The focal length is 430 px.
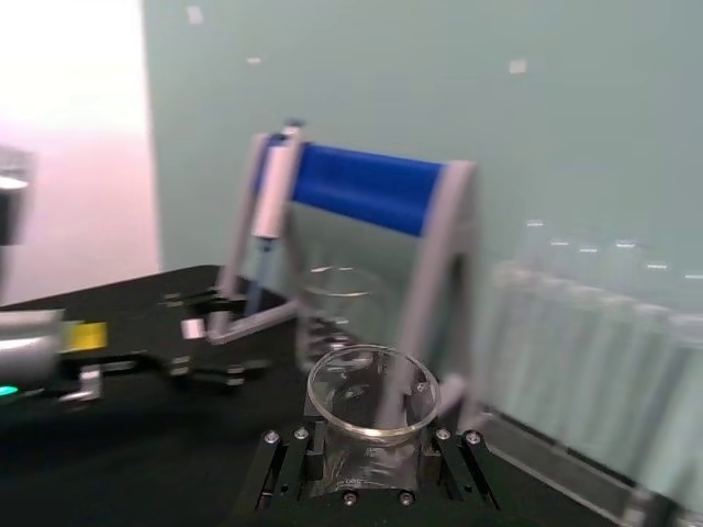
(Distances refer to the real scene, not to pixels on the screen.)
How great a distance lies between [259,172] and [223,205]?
0.321 m

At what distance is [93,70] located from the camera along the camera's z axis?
0.855 meters

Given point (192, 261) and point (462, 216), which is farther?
point (192, 261)

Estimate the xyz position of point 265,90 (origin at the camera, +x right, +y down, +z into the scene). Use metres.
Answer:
(-0.129, -0.269, 0.668)

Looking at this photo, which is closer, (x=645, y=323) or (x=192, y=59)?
(x=645, y=323)

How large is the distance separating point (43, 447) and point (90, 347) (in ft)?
0.509

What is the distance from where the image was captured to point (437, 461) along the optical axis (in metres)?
0.137

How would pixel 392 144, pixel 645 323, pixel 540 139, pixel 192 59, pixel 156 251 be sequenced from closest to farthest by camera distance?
pixel 645 323 → pixel 540 139 → pixel 392 144 → pixel 192 59 → pixel 156 251

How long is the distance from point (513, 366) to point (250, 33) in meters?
0.605

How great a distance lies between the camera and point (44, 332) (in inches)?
11.81

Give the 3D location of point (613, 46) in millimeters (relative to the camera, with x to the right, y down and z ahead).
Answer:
(216, -177, 349)

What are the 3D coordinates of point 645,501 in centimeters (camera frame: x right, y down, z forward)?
(26.3, 21.1, 38.0)

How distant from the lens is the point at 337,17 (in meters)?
0.541

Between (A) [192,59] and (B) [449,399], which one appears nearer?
(B) [449,399]

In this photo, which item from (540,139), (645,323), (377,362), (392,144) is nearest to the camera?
(377,362)

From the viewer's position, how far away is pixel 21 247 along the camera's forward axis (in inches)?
34.45

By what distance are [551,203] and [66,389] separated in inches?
17.19

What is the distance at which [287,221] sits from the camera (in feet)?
1.960

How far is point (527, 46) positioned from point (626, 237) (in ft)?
0.637

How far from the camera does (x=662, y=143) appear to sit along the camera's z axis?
339 mm

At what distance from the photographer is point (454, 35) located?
441 mm

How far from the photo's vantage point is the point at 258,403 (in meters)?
0.466

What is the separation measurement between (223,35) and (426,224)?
55.1cm
